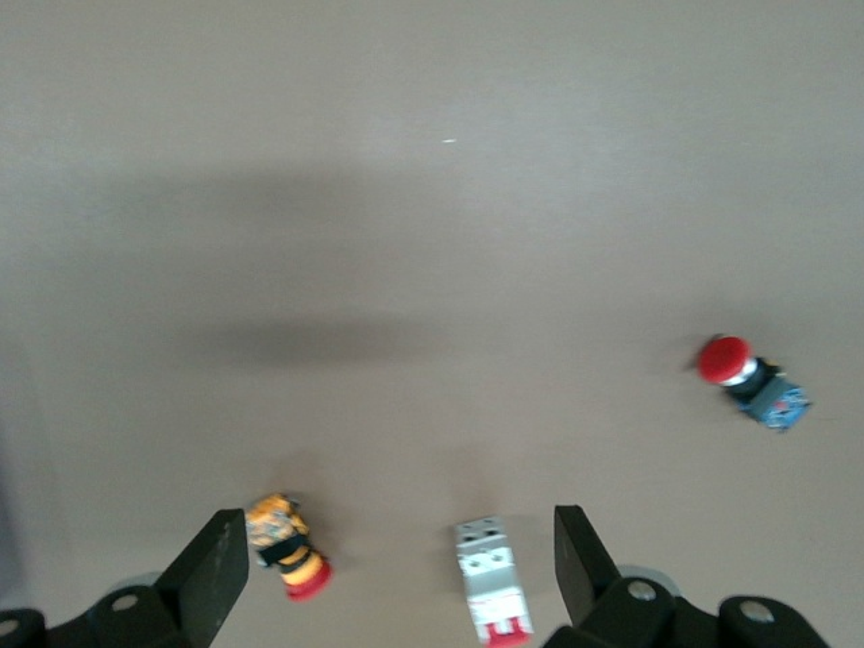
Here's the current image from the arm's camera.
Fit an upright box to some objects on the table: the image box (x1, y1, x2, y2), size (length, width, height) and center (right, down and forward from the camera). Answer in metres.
- blue toy with red top: [698, 336, 811, 432], [0.083, 0.039, 0.031], [0.236, 0.043, 0.383] m

